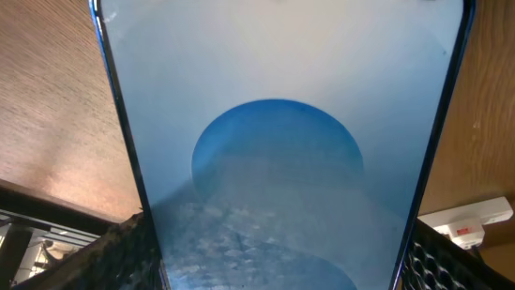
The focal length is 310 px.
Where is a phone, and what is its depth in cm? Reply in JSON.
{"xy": [282, 59], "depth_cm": 6.6}
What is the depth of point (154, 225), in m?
0.09
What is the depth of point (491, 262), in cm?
78.0
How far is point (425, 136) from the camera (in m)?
0.07
